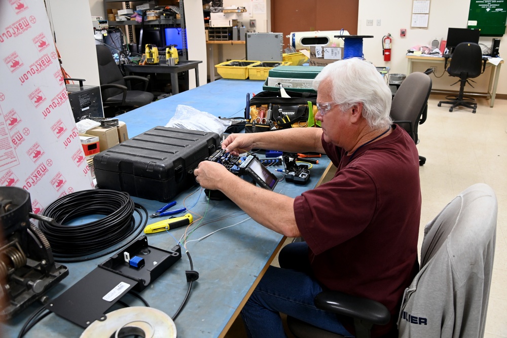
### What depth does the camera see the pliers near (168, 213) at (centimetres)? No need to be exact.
From where the picture was taken, the pliers near (168, 213) is about 192 cm away.

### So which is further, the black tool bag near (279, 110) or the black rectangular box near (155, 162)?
Of the black tool bag near (279, 110) and the black rectangular box near (155, 162), the one with the larger depth is the black tool bag.

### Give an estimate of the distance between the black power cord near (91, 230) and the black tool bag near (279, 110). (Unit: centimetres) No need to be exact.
As the crow flies, the black power cord near (91, 230) to the black tool bag near (279, 110) is 113 cm.

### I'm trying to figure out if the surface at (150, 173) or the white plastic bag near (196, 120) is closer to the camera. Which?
Of the two, the surface at (150, 173) and the white plastic bag near (196, 120), the one nearest the camera is the surface at (150, 173).

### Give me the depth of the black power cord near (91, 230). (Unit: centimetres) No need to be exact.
The black power cord near (91, 230) lies at roughly 172 cm from the camera.

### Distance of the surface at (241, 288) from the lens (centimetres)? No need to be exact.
The distance between the lens and the surface at (241, 288) is 158 cm.

